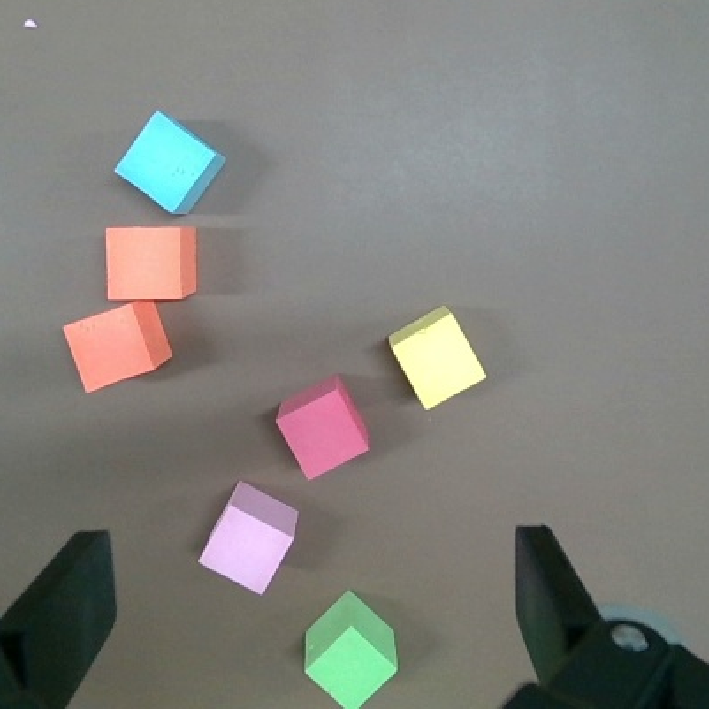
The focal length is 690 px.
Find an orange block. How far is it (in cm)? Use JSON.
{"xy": [119, 345], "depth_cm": 56.1}
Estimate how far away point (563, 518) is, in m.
0.648
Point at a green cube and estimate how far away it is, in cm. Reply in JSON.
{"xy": [350, 646], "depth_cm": 59.7}
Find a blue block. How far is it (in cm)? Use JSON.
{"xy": [170, 165], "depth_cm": 55.7}
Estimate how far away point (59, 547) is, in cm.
63.8
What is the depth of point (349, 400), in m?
0.617
